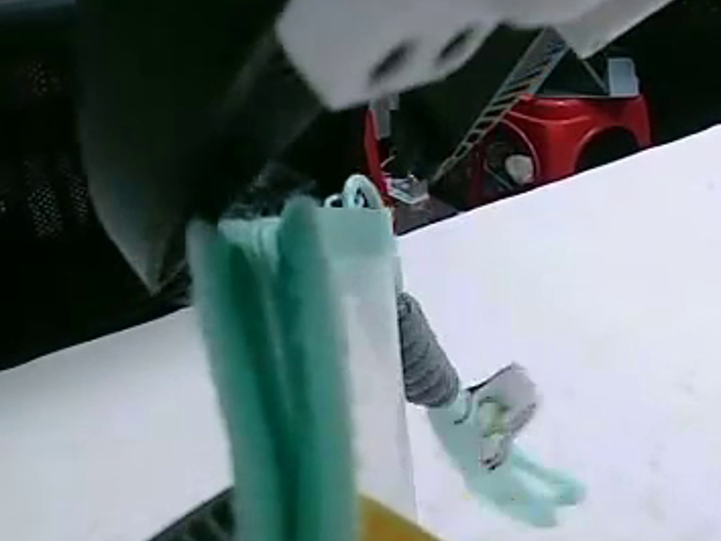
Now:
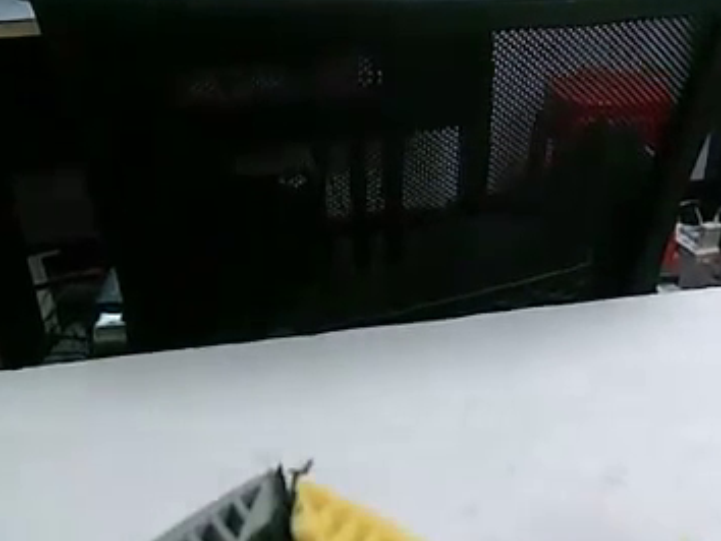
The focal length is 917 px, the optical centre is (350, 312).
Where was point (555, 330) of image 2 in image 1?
hidden
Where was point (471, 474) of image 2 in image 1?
[202, 472]
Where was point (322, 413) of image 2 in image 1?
[44, 452]
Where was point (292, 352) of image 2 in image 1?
[2, 398]
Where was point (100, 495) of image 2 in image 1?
out of view
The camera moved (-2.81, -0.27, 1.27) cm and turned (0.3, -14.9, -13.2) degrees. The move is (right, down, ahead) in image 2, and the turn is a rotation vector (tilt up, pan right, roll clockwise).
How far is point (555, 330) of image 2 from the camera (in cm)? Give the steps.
Match in image 1: hidden, so can't triangulate
Depth ≈ 51.5 cm
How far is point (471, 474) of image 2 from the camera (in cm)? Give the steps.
Match in image 1: (202, 472)
Lens distortion: small
With the camera's turn undone = (202, 472) rotated by (-0.3, 14.9, 13.2) degrees = (407, 465)
Shift in x = 407 - 471 = -64 px
Pixels from centre = 407 - 350 = 57 px
Depth = (focal length × move right - pixels from centre × move ahead) / shift = (917 × (-2.81) - 57 × 1.27) / (-64) = (-2576.77 - 72.39) / (-64) = -2649.16 / (-64) = 41.4 cm
